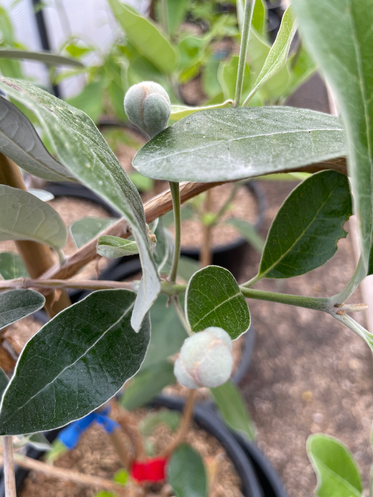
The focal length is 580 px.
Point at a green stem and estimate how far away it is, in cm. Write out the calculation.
Pixel: (177, 230)
Endpoints: (173, 283), (176, 183)
Size in pixels = √((176 − 173)² + (283 − 183)²) = 100 px
Real size ≈ 2.8 cm
Depth = focal length × real size ÷ size in pixels = 580 × 2.8 ÷ 100 = 16.2 cm
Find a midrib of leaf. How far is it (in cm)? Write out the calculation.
Pixel: (251, 136)
Endpoints: (149, 159), (341, 128)
Size in pixels = √((341 − 149)² + (159 − 128)²) = 194 px
Real size ≈ 4.8 cm
Depth = focal length × real size ÷ size in pixels = 580 × 4.8 ÷ 194 = 14.4 cm
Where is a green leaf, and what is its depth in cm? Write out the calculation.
Pixel: (240, 144)
Endpoints: (135, 156), (343, 132)
Size in pixels = √((343 − 135)² + (156 − 132)²) = 209 px
Real size ≈ 5.0 cm
Depth = focal length × real size ÷ size in pixels = 580 × 5.0 ÷ 209 = 13.9 cm
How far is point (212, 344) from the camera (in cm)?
14.5
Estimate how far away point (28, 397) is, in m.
0.15
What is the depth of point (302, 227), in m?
0.17
